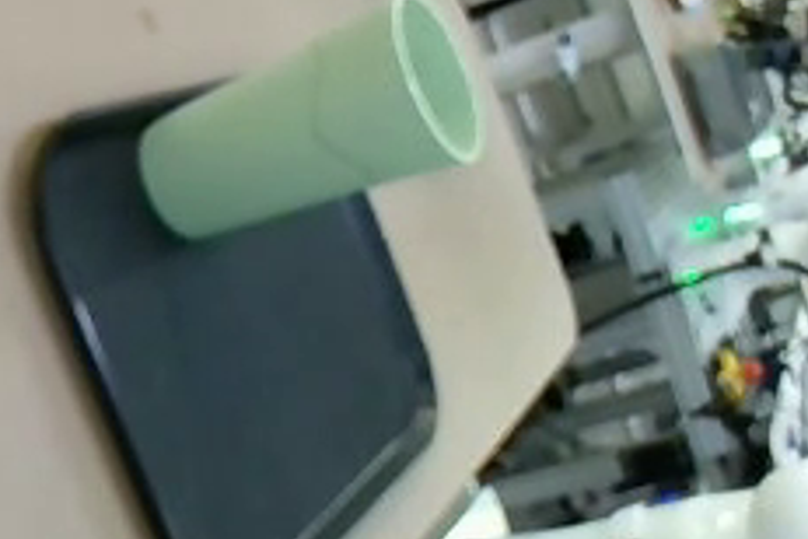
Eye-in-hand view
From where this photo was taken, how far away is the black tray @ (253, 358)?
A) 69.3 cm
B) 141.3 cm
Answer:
A
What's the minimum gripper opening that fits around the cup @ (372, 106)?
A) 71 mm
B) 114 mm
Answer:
A
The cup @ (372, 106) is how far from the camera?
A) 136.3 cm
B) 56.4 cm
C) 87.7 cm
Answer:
B
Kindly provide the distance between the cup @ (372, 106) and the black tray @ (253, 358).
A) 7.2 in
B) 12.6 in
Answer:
A
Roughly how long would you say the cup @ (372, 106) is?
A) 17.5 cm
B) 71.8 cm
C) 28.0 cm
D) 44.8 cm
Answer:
A
